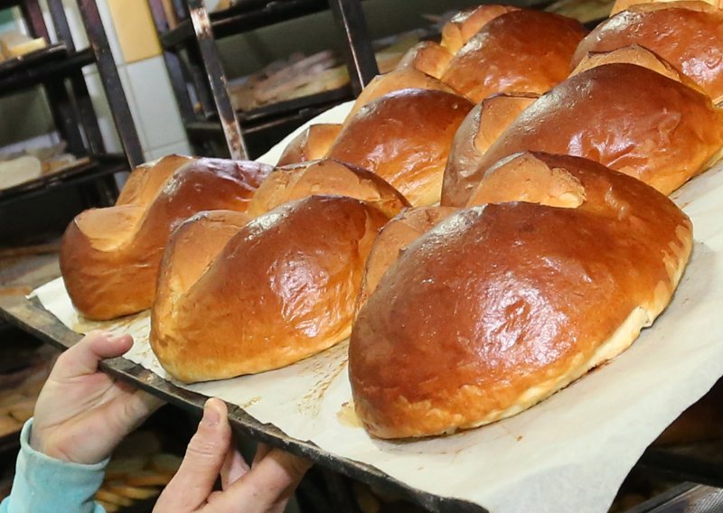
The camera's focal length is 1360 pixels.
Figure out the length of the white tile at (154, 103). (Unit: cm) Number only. 15.6
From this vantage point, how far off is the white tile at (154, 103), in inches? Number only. 95.3
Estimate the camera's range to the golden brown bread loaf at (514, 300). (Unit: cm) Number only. 90.4
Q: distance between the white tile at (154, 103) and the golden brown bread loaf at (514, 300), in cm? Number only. 161.7
